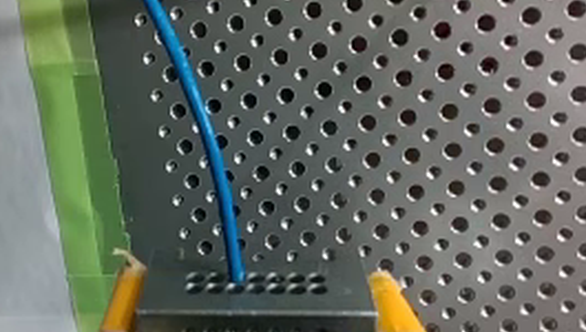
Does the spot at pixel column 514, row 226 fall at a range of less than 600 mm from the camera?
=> Yes.
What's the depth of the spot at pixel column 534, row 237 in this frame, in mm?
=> About 352 mm.
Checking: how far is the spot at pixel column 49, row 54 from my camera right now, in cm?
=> I'd estimate 36.2 cm.
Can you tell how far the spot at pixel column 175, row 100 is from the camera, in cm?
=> Estimated at 35.9 cm.
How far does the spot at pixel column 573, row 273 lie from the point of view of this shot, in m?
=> Close to 0.354 m.
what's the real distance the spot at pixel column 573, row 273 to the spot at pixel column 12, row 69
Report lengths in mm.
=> I get 323 mm.
